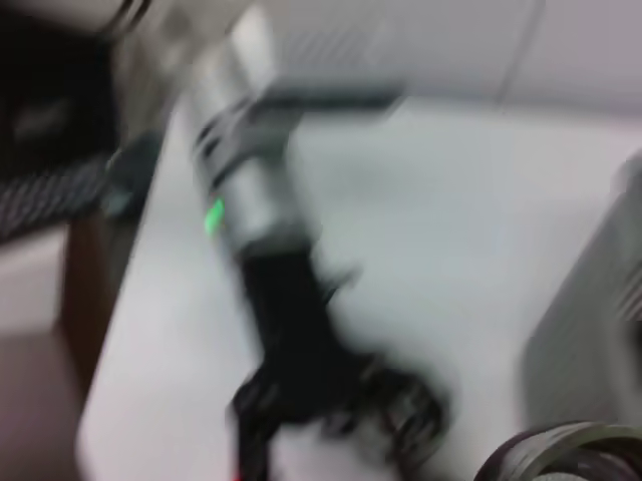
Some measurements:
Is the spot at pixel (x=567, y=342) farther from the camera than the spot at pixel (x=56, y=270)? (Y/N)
N
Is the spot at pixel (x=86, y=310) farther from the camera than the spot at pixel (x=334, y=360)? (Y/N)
Y
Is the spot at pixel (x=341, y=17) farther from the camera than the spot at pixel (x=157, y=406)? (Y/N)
Y
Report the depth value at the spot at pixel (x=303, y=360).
326 mm
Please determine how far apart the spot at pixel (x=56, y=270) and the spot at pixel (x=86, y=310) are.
79 mm
